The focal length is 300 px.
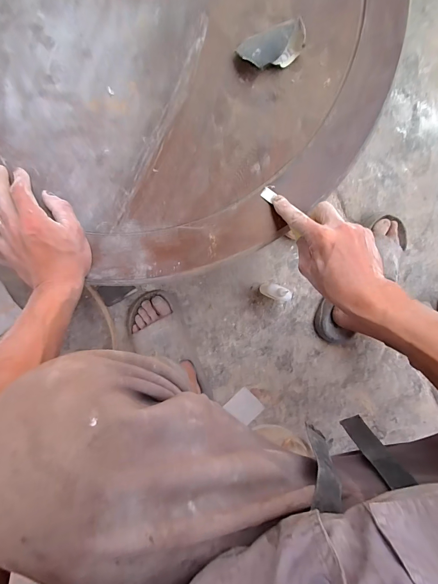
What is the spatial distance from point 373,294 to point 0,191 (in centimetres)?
43.8

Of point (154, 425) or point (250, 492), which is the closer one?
point (154, 425)

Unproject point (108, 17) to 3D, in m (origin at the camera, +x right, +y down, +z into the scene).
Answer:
(-0.140, -0.348, 0.376)

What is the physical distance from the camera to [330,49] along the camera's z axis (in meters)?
0.396

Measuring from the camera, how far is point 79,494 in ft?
0.496

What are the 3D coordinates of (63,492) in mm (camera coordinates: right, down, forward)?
(-78, 100, 148)

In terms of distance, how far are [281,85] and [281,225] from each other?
18.3cm

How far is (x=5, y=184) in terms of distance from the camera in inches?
13.95

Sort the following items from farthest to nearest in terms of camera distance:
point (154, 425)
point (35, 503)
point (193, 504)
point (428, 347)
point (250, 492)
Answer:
point (428, 347) → point (250, 492) → point (193, 504) → point (154, 425) → point (35, 503)

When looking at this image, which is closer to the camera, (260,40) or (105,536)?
(105,536)

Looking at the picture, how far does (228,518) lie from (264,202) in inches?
13.39

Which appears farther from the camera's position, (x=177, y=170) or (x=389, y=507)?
(x=177, y=170)

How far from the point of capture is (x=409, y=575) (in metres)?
0.161

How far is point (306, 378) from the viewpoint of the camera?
0.657 m

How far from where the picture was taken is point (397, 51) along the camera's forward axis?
40.2cm

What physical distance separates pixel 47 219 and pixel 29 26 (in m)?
0.255

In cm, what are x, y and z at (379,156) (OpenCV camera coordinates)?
(35.1, -29.7, 65.0)

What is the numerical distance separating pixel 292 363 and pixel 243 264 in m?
0.241

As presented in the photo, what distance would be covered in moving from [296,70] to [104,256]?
0.353m

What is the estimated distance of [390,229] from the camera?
0.603 meters

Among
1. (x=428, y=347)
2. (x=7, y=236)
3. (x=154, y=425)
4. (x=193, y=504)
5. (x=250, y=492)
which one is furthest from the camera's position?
(x=7, y=236)

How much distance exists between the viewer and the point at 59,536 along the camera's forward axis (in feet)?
0.493

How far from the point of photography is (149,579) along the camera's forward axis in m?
0.193
